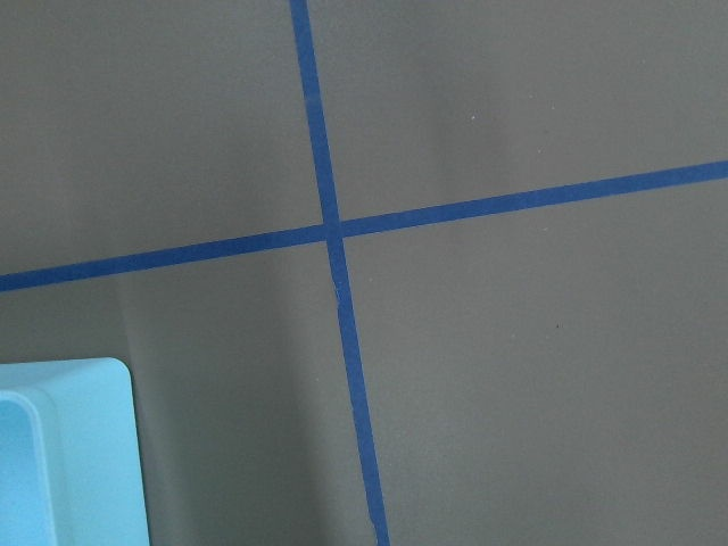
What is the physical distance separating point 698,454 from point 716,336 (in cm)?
7.6

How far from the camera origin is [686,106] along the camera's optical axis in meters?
0.313

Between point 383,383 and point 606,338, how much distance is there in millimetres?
141

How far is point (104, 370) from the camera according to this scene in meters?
0.307

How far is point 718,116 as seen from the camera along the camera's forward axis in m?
0.314

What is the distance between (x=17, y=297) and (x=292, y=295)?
17.3cm

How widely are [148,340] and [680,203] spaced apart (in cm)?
33.9

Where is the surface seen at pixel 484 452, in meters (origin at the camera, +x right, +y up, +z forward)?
(0.076, -0.115, 0.332)

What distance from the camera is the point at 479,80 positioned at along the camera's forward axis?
31.4cm

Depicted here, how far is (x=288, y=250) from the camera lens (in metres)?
0.324

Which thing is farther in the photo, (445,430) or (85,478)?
(445,430)

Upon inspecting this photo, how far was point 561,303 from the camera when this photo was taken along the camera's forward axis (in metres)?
0.324

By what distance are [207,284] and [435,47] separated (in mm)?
200

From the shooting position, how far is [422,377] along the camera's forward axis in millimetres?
329

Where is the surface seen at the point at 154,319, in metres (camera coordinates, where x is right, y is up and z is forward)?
(-0.131, -0.030, 0.328)

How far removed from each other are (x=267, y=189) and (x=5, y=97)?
17.0cm

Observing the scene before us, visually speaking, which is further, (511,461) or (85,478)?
(511,461)

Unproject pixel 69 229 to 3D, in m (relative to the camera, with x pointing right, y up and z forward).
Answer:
(-0.182, 0.026, 0.325)

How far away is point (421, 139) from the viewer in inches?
12.50

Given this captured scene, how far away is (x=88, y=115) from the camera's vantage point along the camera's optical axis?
1.048 feet
